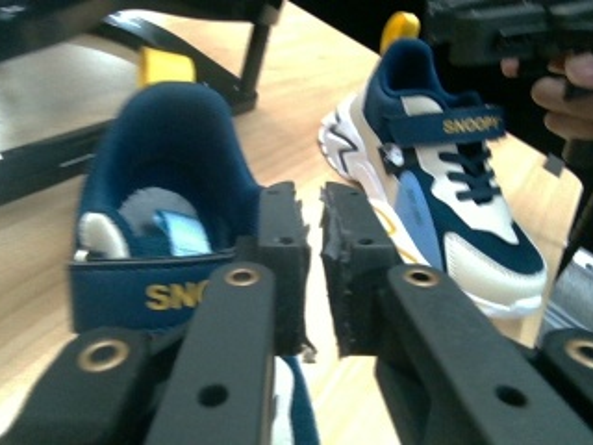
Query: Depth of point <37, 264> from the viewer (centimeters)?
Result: about 20.1cm
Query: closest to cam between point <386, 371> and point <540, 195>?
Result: point <386, 371>
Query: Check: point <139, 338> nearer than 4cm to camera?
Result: no
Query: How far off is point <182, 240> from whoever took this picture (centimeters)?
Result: about 16.7cm
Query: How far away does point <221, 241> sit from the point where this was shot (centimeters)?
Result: about 17.8cm
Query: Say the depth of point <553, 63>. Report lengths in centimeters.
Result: about 24.1cm
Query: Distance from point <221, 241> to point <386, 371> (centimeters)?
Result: about 11.2cm
